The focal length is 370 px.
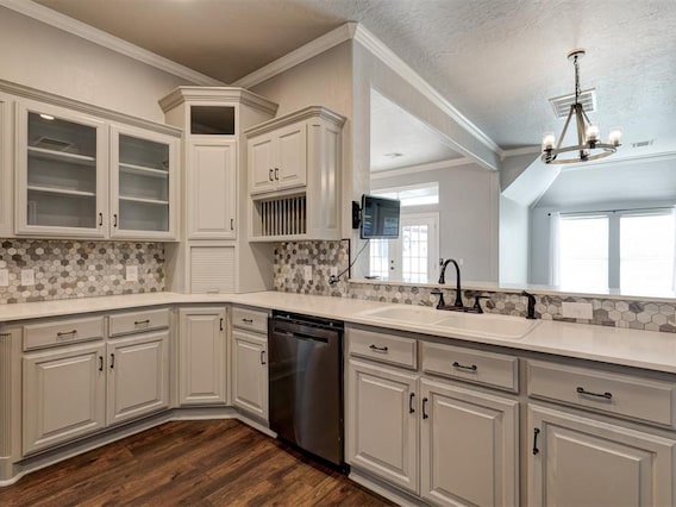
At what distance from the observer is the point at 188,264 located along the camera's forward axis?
3.00 m

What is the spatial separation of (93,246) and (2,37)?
1482 mm

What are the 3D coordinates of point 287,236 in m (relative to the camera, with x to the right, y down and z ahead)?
(-0.40, -0.14, 2.90)

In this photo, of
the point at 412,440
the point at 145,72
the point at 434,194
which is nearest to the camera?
the point at 412,440

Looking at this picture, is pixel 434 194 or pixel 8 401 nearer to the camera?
pixel 8 401

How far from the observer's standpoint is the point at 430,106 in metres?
3.93

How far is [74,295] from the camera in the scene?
8.82 ft

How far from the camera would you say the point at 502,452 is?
1.55m

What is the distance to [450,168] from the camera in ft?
21.7

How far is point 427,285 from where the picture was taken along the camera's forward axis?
2.39m

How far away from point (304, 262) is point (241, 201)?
724mm

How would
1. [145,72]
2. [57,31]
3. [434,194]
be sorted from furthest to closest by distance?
1. [434,194]
2. [145,72]
3. [57,31]

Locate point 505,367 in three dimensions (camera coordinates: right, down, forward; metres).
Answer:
(0.67, 0.46, 1.54)

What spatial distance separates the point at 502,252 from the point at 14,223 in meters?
6.19

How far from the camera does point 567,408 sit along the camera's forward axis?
1.42 meters

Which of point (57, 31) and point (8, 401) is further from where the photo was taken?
point (57, 31)

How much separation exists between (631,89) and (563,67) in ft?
3.65

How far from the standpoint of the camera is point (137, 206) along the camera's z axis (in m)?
2.87

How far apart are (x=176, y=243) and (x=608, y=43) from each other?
386 cm

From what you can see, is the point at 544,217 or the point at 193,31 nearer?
the point at 193,31

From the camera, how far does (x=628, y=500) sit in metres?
1.30

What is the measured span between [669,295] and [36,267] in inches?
144

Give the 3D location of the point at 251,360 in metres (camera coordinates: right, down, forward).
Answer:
(-0.61, 0.74, 2.59)
